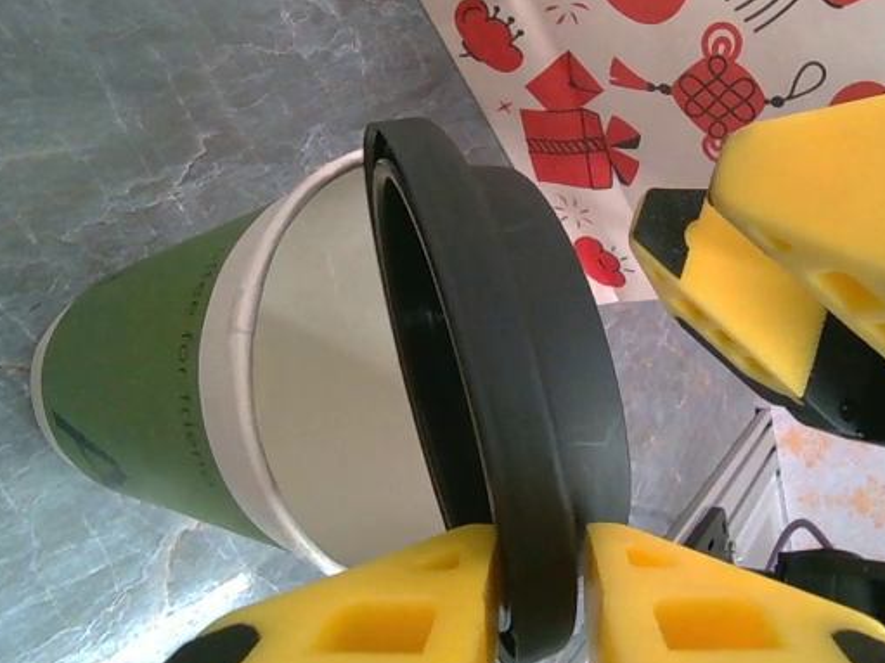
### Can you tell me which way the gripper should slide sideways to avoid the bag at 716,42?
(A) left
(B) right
A

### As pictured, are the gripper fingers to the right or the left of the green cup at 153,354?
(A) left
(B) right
B

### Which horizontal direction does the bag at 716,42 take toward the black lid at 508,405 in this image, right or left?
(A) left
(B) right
A

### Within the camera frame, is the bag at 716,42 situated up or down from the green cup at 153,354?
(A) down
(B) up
B

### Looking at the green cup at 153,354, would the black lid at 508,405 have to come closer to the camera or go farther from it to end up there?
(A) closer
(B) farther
B

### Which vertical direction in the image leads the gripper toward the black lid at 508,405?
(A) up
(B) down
A

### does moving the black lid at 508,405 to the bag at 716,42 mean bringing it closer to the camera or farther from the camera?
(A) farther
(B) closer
A

